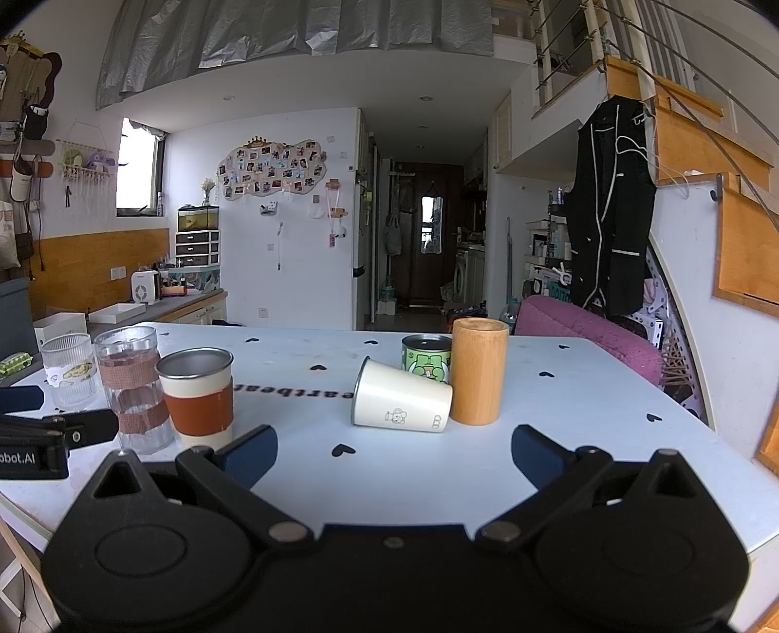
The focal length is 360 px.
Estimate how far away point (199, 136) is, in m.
2.375
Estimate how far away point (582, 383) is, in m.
0.541
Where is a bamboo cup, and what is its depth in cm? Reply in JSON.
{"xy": [480, 341], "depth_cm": 40.0}
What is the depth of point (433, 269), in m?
4.687
